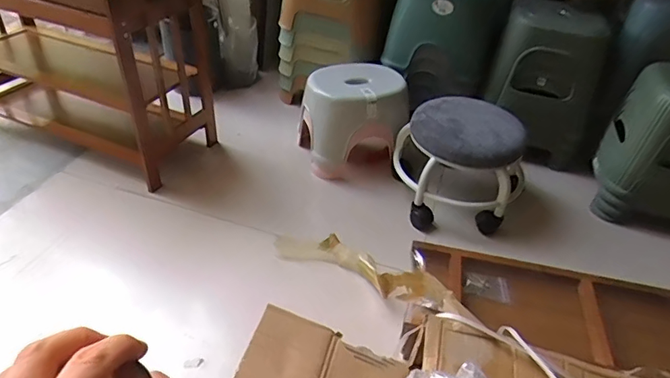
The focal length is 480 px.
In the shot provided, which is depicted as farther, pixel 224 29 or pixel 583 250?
pixel 224 29

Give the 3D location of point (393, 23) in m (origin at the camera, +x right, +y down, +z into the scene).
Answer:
(0.170, -0.480, 1.404)

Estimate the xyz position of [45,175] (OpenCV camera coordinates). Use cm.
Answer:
(-77.9, -3.5, 129.5)

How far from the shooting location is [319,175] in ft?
4.505

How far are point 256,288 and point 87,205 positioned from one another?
0.506 metres

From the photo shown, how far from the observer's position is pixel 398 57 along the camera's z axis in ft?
4.590

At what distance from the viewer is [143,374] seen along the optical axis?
27.1cm

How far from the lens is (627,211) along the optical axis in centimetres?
127.4

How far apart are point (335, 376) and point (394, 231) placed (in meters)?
0.468

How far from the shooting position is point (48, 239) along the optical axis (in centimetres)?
111.1

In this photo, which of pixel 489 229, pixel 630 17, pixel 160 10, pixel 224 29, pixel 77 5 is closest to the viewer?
pixel 77 5

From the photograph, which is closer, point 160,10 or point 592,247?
point 160,10

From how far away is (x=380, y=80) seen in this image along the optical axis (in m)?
1.327

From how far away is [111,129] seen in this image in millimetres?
1440

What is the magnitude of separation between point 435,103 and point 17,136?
3.986 ft

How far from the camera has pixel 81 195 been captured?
4.010 ft

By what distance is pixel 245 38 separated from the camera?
1688 mm

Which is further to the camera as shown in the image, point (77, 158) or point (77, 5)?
point (77, 158)

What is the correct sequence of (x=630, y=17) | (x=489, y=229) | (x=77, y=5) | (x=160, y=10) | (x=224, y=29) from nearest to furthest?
(x=77, y=5) → (x=160, y=10) → (x=489, y=229) → (x=630, y=17) → (x=224, y=29)

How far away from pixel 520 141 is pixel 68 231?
1103 millimetres

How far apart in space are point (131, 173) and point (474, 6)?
40.04 inches

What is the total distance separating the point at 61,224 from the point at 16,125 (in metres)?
0.534

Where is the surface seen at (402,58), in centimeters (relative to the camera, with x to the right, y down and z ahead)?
(19.4, -37.7, 139.4)
